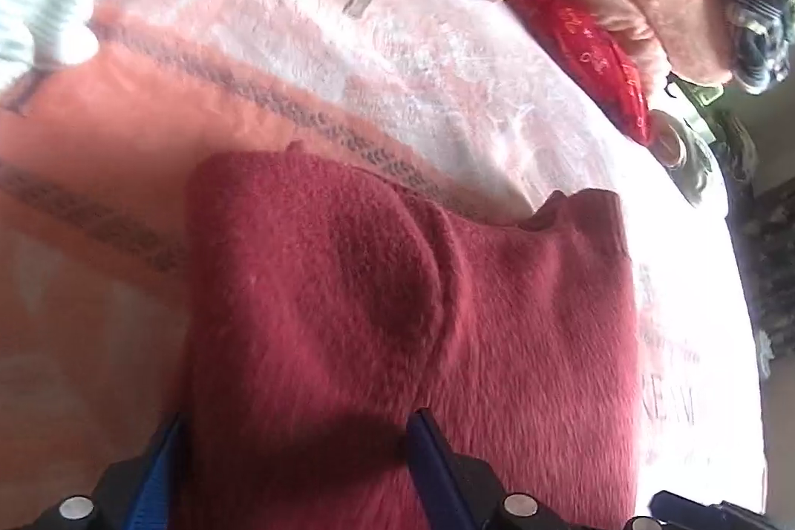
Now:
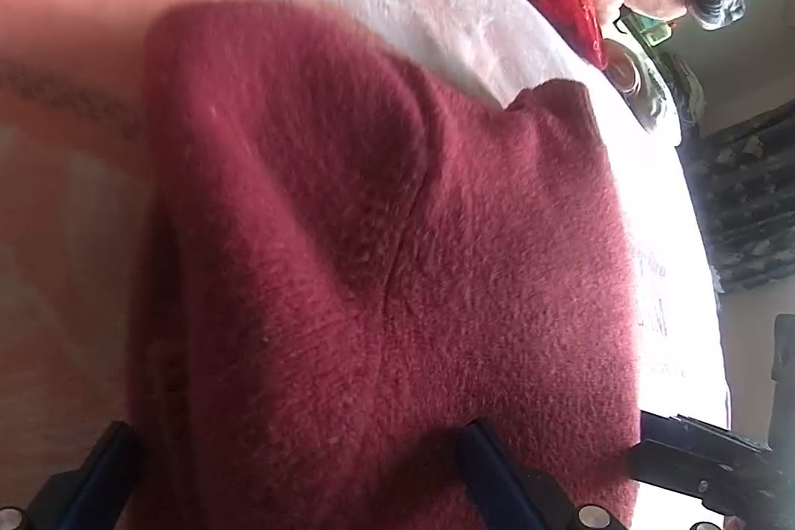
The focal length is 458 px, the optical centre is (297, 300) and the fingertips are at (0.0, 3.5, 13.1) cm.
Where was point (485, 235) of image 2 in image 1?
[490, 381]
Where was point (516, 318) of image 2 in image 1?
[508, 456]
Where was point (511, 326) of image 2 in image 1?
[502, 465]
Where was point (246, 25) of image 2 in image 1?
[285, 185]
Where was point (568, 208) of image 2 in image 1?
[579, 338]
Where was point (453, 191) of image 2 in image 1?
[464, 342]
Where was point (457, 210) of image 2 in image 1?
[466, 360]
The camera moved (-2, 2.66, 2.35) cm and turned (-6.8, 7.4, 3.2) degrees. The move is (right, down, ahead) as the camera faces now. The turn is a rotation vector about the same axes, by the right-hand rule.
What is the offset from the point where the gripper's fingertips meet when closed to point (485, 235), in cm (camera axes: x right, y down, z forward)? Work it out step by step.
In image 1: (490, 381)
Lens distortion: noticeable, but triangulation still works here
With the camera's turn undone = (490, 381) rotated by (6.8, -7.4, -3.2) degrees = (424, 315)
Shift in y = 315 - 235 = 80 px
Pixels from centre = 315 - 300 = 15 px
Depth = (focal length * move down - pixels from centre * move ahead) / shift = (458 * 2.66 - 15 * 2.35) / 80 = (1218.28 - 35.25) / 80 = 1183.03 / 80 = 14.8 cm
Right of the camera ~ 6.5 cm
Down from the camera ~ -2.2 cm
Offset = (right, down, depth) - fingertips = (6.5, -2.2, 14.8) - (0.0, 3.5, 13.1) = (6.5, -5.7, 1.7) cm
Between the fingers? no
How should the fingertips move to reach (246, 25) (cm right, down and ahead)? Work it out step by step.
In image 1: (285, 185)
Lens distortion: too large to triangulate
Estimated depth ~ 13.6 cm
Right of the camera ~ -1.7 cm
Down from the camera ~ -9.4 cm
Offset = (right, down, depth) - fingertips = (-1.7, -9.4, 13.6) - (0.0, 3.5, 13.1) = (-1.7, -12.9, 0.5) cm
Between the fingers? no
